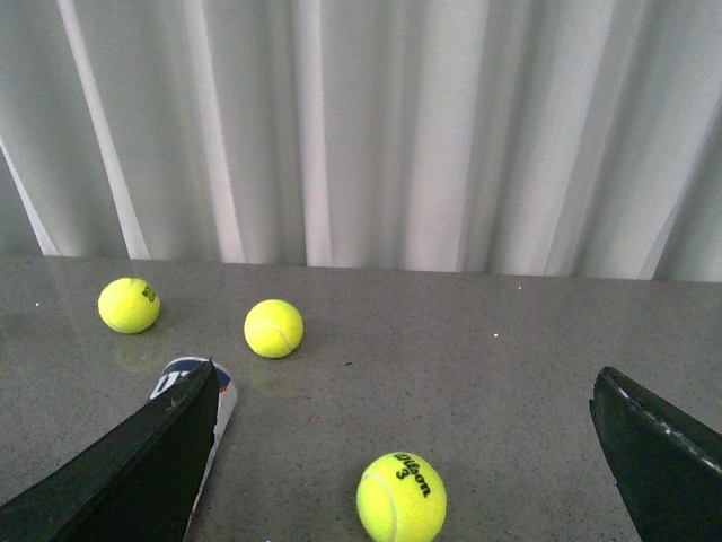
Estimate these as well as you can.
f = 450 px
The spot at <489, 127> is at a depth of 63 cm.
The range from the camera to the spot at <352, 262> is 74 cm.
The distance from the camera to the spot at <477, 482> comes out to 39 cm.
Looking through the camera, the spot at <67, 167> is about 68 cm away.
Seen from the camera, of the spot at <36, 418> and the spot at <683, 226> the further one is the spot at <683, 226>.
